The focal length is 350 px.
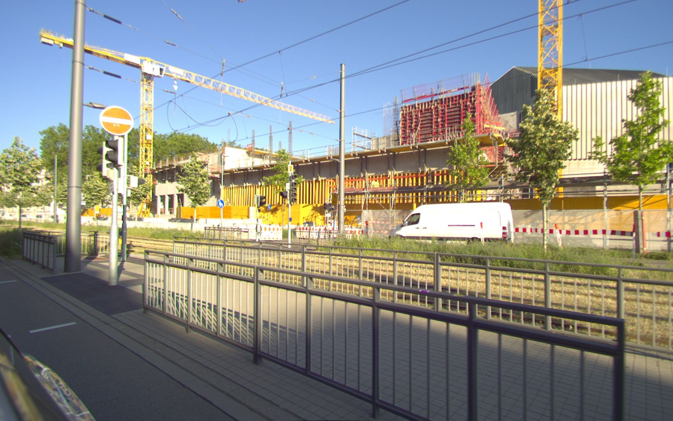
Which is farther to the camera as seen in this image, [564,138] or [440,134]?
[440,134]

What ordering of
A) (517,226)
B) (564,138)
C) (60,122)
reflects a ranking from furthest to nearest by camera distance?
(60,122) → (517,226) → (564,138)

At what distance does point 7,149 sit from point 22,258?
11.4m

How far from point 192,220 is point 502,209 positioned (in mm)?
26366

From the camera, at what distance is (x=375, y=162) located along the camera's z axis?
3351 cm

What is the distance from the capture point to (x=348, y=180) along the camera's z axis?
35702 mm

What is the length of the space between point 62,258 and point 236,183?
37.2m

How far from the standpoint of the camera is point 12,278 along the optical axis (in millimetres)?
7578

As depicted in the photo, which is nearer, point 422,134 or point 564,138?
point 564,138

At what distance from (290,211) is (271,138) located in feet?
41.2

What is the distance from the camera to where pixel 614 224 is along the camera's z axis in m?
20.2

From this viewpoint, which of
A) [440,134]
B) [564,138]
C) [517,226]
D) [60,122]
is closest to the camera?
[564,138]

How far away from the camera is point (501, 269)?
1042 centimetres

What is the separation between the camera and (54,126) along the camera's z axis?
7915cm

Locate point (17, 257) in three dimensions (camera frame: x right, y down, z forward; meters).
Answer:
(-10.14, 1.52, 11.31)

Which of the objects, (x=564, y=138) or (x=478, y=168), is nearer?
(x=564, y=138)

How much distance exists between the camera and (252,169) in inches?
1786

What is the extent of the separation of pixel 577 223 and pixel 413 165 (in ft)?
43.3

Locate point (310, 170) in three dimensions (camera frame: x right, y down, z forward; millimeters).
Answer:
(-2302, -4200, 38737)

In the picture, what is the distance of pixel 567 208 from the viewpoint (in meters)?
21.7

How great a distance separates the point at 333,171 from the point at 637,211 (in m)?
24.5

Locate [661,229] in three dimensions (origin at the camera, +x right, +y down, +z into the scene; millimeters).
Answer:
(17932, 1083, 18982)

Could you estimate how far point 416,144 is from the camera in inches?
1134
